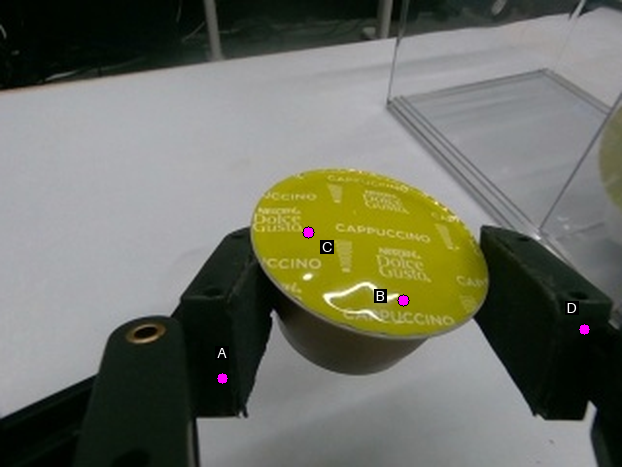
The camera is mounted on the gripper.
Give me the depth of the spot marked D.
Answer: 6.7 cm or so.
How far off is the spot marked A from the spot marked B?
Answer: Approximately 3.5 cm.
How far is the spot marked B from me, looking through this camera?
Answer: Roughly 7.7 cm.
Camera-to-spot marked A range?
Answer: 7.3 cm or so.
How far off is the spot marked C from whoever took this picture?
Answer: Around 8.8 cm.
